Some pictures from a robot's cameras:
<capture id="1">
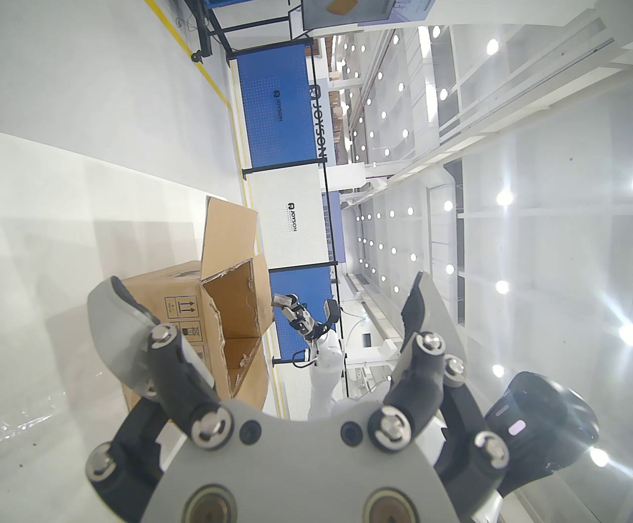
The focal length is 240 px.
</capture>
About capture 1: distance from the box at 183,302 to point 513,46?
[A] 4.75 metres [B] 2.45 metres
A
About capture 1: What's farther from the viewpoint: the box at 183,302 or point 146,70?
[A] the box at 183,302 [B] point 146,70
B
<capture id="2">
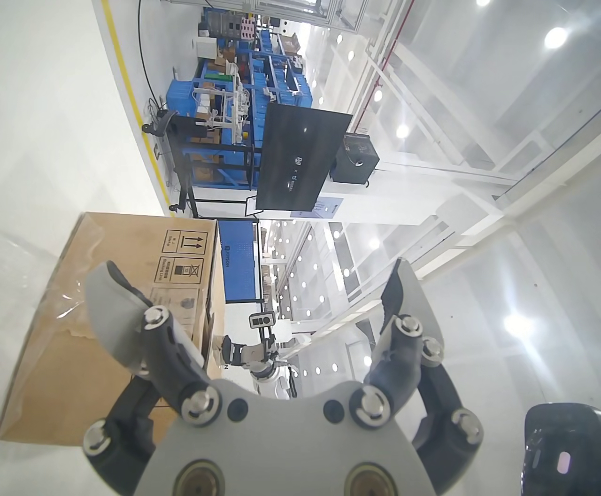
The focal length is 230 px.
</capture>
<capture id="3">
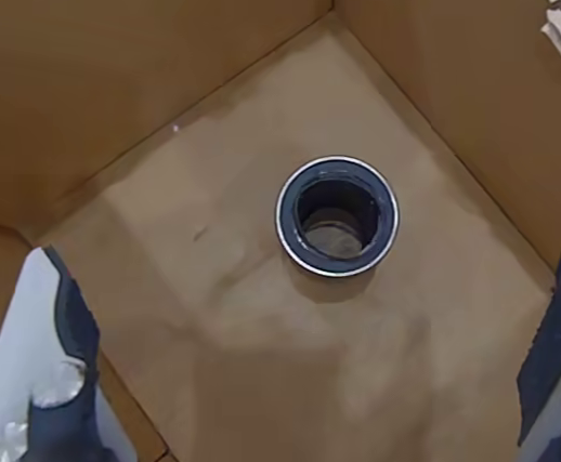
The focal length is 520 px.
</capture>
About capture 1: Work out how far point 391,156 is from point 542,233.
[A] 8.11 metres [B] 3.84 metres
B
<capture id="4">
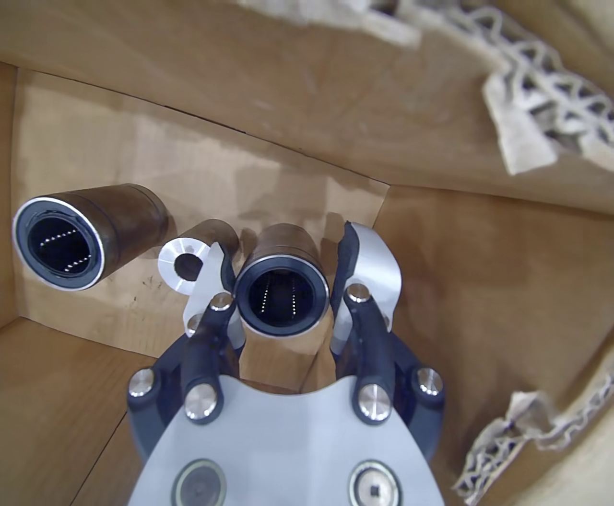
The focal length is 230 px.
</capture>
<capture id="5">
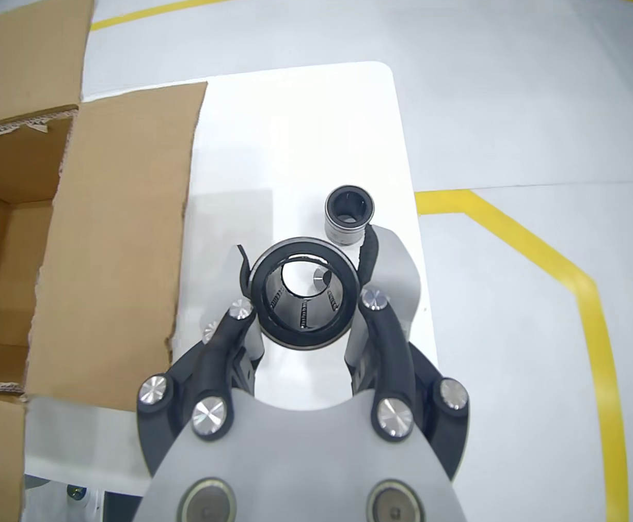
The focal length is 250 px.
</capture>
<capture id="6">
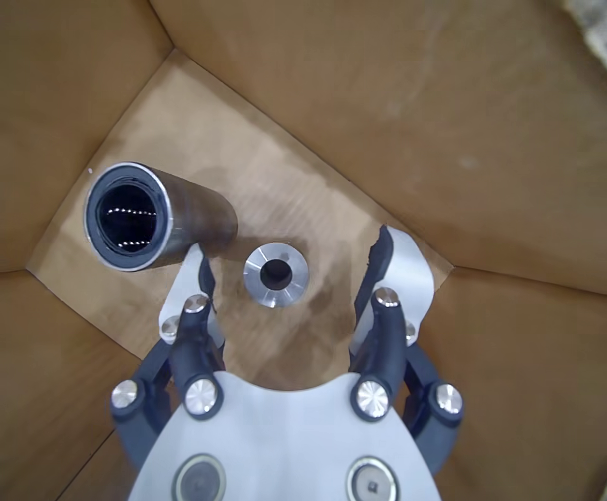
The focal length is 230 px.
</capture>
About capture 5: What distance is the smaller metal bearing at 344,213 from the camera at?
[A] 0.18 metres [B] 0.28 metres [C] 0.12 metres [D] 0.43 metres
B
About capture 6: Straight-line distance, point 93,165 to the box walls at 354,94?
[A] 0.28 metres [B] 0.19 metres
B
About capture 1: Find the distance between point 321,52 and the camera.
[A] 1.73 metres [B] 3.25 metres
B
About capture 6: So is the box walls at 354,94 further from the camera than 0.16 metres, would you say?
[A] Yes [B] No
B
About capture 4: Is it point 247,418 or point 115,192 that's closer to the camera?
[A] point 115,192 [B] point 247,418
B
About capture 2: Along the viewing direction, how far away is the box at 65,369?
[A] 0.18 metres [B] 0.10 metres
A
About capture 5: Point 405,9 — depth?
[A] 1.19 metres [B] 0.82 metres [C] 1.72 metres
A
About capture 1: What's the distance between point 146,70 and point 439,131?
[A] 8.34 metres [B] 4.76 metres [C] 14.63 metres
B
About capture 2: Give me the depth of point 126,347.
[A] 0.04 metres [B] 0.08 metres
B
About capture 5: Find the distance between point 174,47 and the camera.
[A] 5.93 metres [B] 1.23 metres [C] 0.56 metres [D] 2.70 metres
B
